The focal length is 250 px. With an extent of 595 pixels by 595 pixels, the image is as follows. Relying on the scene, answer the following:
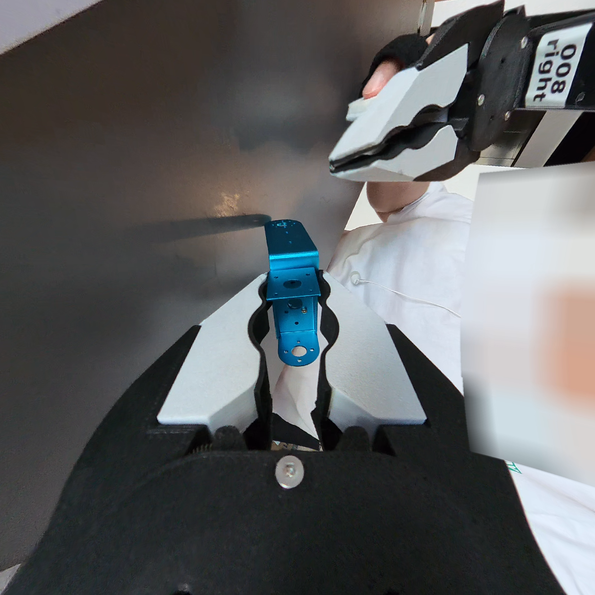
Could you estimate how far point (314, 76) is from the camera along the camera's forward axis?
0.551ft

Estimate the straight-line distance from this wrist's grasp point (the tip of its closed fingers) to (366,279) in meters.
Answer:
0.190

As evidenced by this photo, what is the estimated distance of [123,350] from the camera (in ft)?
0.349

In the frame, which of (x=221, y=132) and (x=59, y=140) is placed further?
(x=221, y=132)

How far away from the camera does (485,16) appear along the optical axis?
0.144 metres

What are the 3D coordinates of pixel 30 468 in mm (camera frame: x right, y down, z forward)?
(-95, 61, 89)

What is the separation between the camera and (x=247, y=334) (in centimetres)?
9.0

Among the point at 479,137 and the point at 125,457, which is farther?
the point at 479,137

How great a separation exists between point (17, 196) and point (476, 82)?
9.50 inches

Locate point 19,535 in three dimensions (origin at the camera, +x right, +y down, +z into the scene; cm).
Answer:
(-10.3, 8.8, 9.2)

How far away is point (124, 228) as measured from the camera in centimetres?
9.3

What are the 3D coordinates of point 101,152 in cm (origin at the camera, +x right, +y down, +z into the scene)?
(-6.3, -4.6, 8.0)

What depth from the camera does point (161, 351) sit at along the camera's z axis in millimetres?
125

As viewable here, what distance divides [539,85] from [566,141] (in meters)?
5.610

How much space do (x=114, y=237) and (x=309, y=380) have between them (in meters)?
0.268

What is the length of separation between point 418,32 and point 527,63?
275mm

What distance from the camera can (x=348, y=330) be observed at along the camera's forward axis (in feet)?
0.301

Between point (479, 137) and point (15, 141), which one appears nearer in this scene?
point (15, 141)

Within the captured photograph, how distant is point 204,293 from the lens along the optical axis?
0.139 m

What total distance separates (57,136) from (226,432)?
0.093m

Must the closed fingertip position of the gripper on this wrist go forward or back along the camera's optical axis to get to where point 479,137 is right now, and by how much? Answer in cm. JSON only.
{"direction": "forward", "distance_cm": 3.2}

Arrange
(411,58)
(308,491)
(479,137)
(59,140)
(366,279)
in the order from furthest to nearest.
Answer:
(366,279)
(479,137)
(411,58)
(59,140)
(308,491)

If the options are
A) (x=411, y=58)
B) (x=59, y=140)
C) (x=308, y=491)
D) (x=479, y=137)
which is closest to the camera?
(x=308, y=491)

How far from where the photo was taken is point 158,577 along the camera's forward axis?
0.126 ft

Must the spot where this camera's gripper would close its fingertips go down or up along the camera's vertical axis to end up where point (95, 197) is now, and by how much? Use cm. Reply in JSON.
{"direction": "up", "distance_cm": 1.9}

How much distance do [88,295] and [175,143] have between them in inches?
2.64

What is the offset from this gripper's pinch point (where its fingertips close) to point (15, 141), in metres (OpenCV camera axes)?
(-0.071, -0.026, -0.089)
